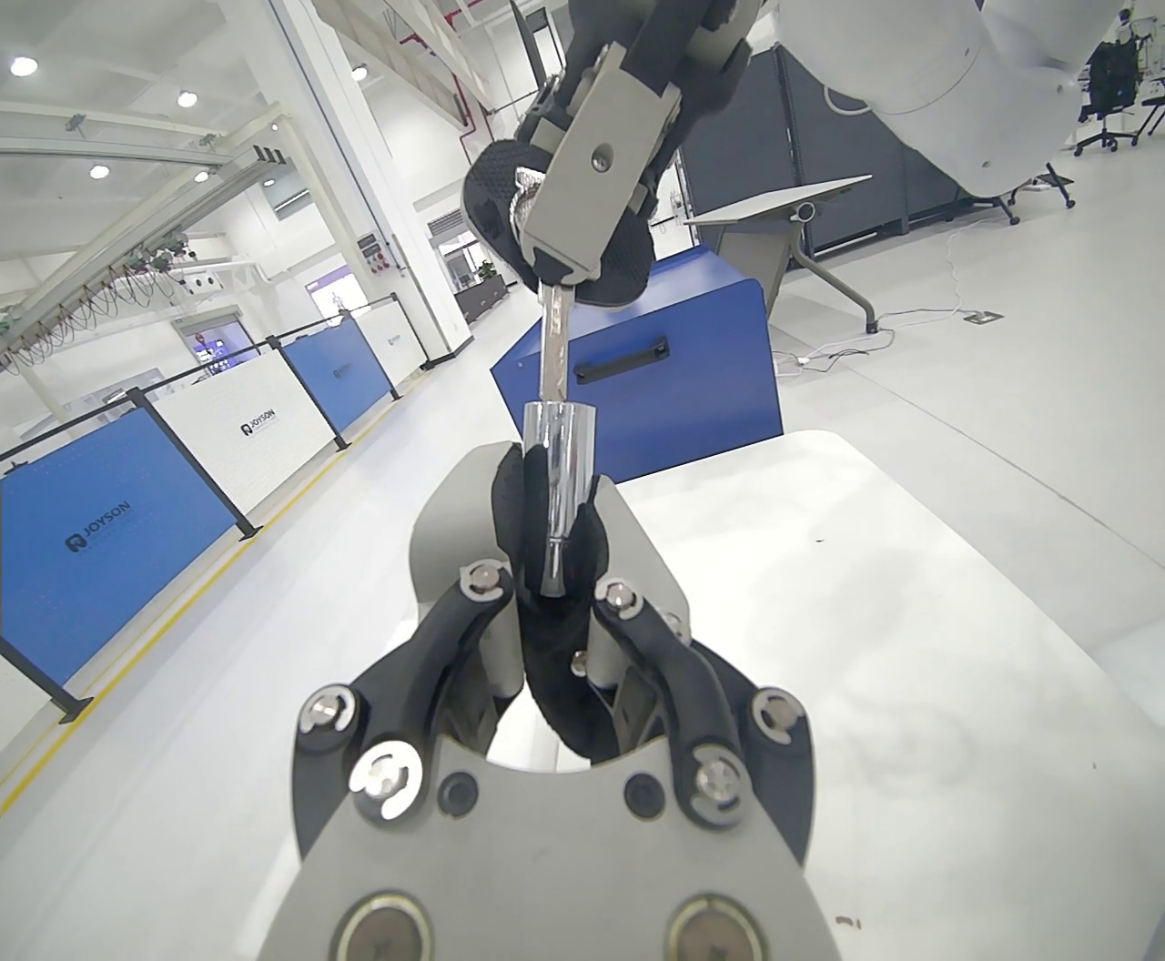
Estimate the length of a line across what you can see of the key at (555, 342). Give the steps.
Real span ≈ 3.1 cm
Edge pixels: (554, 400), (557, 286)
Span in pixels = √((557 - 554)² + (400 - 286)²) = 114 px
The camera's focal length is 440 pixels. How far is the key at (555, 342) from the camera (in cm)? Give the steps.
Distance from the camera = focal length · real span / span in pixels = 440 · 3.1 / 114 = 12.0 cm
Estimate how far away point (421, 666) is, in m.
0.074
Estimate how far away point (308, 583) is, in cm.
214.2
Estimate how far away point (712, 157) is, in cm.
323.1
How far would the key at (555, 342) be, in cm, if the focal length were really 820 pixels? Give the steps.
Distance from the camera = focal length · real span / span in pixels = 820 · 3.1 / 114 = 22.3 cm
